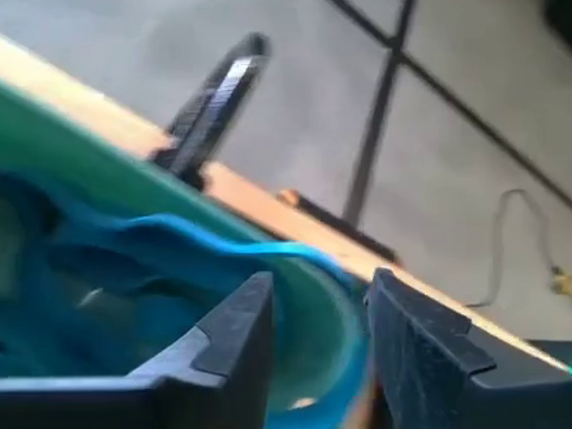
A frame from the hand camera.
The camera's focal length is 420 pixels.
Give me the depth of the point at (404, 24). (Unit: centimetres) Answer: 177.0 cm
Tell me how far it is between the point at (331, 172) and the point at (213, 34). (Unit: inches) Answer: 21.7 in
